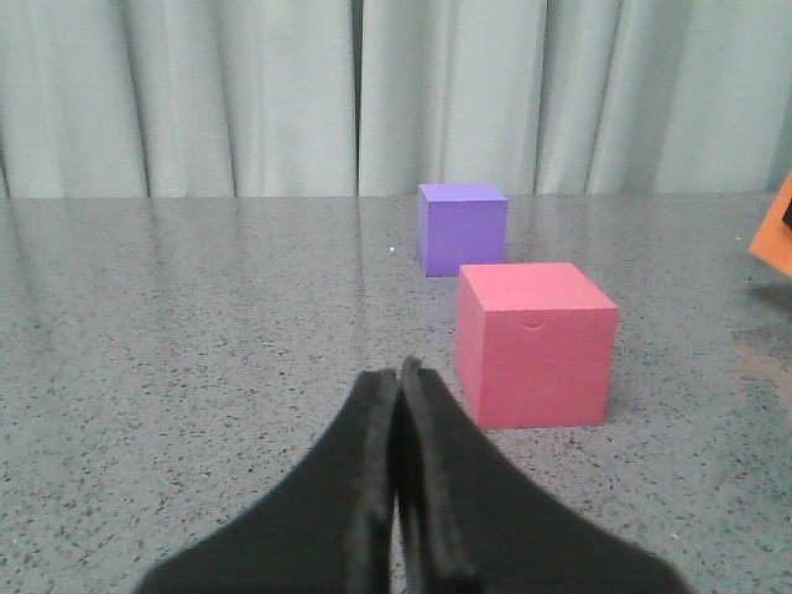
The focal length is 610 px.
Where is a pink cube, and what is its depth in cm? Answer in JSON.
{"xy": [535, 322], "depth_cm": 26.5}
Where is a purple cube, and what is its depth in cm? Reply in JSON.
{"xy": [463, 215], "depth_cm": 45.2}
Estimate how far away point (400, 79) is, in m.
0.69
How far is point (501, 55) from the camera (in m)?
0.67
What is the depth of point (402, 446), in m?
0.10
